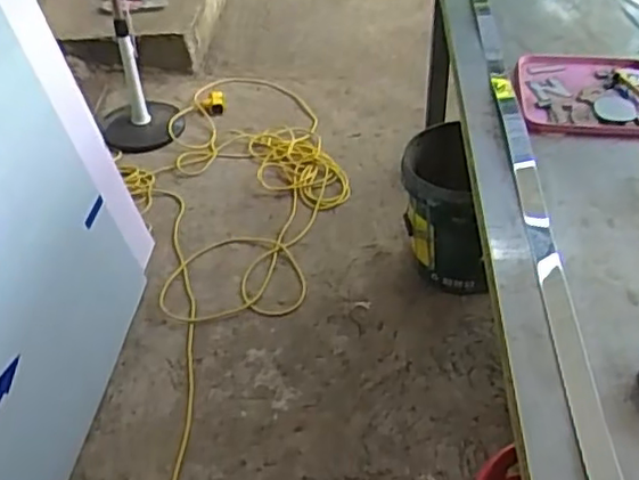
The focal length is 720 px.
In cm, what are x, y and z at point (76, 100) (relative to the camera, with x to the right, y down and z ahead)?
(-58.9, -33.7, 174.6)

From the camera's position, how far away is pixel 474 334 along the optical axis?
1.659m

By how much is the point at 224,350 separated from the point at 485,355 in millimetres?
595

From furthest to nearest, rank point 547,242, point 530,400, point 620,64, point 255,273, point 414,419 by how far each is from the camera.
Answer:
point 255,273, point 414,419, point 620,64, point 547,242, point 530,400

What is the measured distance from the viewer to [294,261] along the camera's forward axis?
190.4 cm

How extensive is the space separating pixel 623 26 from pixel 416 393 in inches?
32.63

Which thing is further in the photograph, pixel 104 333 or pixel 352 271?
pixel 352 271

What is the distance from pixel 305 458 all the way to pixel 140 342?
503 mm

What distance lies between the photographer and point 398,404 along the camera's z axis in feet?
4.990

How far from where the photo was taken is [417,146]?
177.6 cm

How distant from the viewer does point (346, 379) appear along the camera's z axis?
1.595 m

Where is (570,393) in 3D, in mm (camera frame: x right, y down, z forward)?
(212, 130, 605)

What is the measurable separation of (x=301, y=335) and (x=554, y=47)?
87.3 centimetres

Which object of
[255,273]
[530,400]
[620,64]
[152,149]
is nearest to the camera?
[530,400]

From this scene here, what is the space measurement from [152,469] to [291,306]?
525mm

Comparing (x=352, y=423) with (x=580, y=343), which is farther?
(x=352, y=423)

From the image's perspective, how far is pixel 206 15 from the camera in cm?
281.2

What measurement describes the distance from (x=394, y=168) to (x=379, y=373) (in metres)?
0.775

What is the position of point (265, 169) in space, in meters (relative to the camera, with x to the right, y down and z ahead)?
(-0.162, -0.213, 2.167)

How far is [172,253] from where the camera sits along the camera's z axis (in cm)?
200.0

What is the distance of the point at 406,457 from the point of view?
1.425 metres

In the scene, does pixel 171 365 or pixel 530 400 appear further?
pixel 171 365

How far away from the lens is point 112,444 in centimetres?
147.8
